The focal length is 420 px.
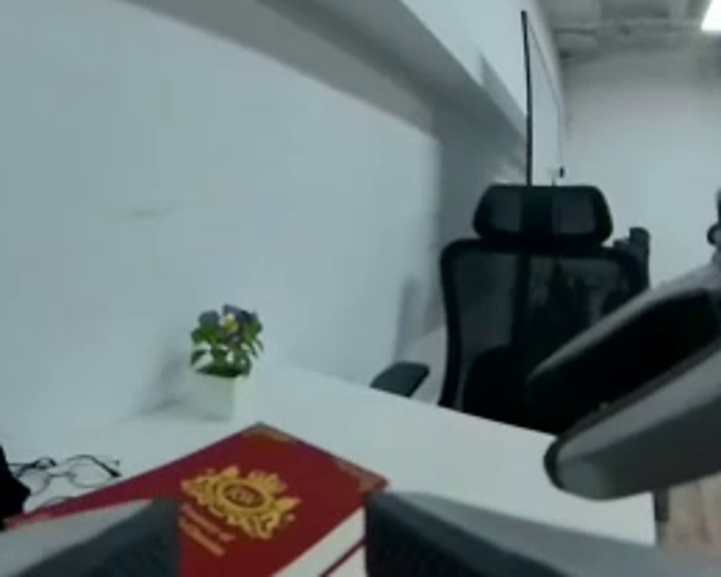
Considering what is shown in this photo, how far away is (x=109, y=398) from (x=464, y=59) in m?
1.139

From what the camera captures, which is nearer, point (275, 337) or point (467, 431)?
point (467, 431)

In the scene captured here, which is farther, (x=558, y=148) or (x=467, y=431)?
(x=558, y=148)

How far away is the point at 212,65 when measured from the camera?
0.536m

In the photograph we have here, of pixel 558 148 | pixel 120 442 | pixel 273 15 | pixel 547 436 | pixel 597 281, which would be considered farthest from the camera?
pixel 558 148

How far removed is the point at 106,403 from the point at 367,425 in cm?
33.8

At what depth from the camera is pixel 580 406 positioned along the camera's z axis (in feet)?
0.663

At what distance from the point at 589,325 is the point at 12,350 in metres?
1.164

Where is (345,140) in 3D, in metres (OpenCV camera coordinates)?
(-0.025, -0.312, 0.860)

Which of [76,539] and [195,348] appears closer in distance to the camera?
[76,539]

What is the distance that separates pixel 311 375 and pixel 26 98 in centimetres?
58.2

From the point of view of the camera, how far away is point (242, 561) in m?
0.230

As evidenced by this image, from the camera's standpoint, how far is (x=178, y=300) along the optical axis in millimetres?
532

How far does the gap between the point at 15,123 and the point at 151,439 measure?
392 millimetres

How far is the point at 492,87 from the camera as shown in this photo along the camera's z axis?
1337 millimetres

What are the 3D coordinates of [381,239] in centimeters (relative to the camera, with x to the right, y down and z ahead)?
(5.3, -12.0, 104.5)

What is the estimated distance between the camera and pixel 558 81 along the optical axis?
3699mm

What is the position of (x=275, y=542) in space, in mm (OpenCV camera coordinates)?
(-51, 174, 254)

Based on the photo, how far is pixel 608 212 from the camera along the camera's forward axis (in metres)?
0.982

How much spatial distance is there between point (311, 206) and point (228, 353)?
0.375m

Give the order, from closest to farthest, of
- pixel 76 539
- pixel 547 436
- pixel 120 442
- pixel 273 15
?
pixel 76 539
pixel 120 442
pixel 547 436
pixel 273 15

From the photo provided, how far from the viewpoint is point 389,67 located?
1006mm

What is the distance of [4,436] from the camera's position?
32.7 centimetres
